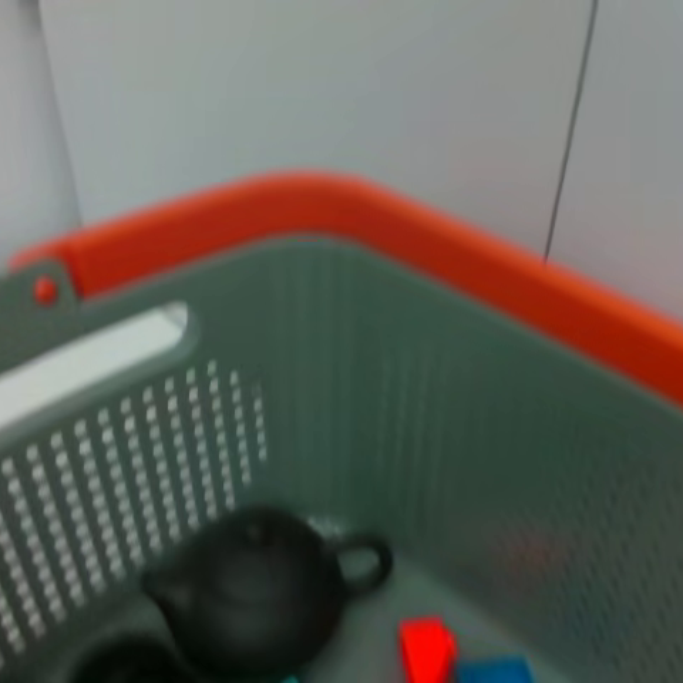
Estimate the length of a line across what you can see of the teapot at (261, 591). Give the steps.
True size ≈ 7.9 cm
Endpoints: (180, 651), (327, 543)
Apparent size = √((327 − 180)² + (651 − 543)²) = 182 px
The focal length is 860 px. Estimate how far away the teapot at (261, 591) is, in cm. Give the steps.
Distance = focal length × true size ÷ apparent size = 860 × 7.9 ÷ 182 = 37.3 cm
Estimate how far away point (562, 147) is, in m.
0.326
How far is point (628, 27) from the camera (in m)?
0.287
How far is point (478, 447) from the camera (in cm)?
36.3
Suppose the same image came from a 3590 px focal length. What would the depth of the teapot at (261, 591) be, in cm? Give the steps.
Distance = focal length × true size ÷ apparent size = 3590 × 7.9 ÷ 182 = 155.8 cm
